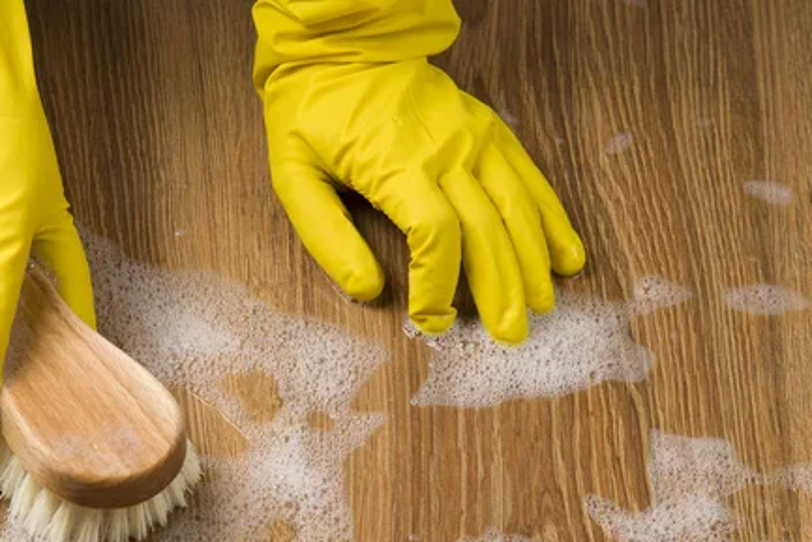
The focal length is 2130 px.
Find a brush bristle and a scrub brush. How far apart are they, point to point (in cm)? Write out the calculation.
Brush bristle: pixel (77, 516), depth ≈ 92.1 cm
Scrub brush: pixel (85, 432), depth ≈ 87.4 cm
Difference in the image plane ≈ 3.8 cm
Depth difference = 92.1 - 87.4 = 4.7 cm
Total distance = √(difference in the image plane² + depth difference²) = √(3.8² + 4.7²) = 6.0 cm
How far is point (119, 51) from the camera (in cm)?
107.2
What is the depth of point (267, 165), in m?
1.04
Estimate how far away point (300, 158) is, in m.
1.01
